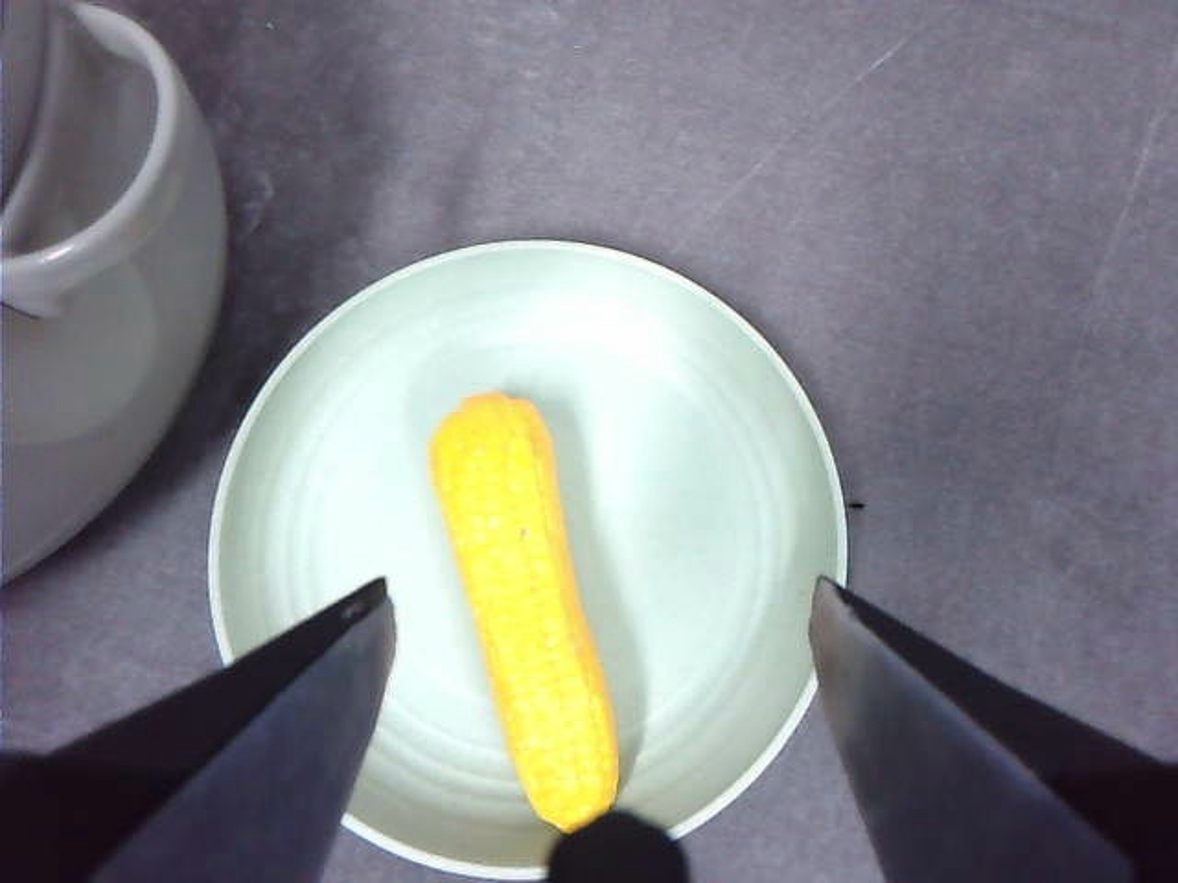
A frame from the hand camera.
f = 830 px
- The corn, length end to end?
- approximately 5.2 in
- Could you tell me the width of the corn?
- approximately 1.3 in
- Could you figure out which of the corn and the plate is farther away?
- the plate
